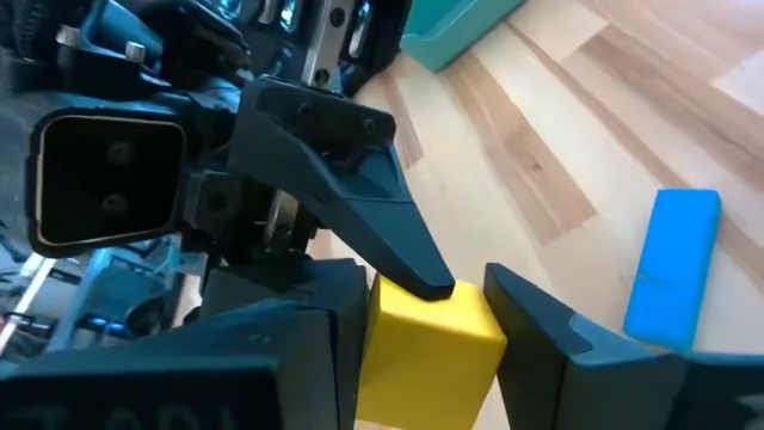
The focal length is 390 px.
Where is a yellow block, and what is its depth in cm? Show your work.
Position in the image: (436, 341)
Opposite edges: (367, 346), (498, 364)
Size in pixels = sqrt((498 - 367)**2 + (364 - 346)**2) = 132 px
Actual size ~ 3.0 cm
Distance from the camera = focal length * actual size / size in pixels = 390 * 3.0 / 132 = 8.9 cm
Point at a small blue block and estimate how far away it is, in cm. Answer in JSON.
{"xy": [672, 270], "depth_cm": 17.5}
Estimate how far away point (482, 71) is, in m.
0.365
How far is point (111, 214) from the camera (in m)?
0.124
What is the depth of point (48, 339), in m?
2.815
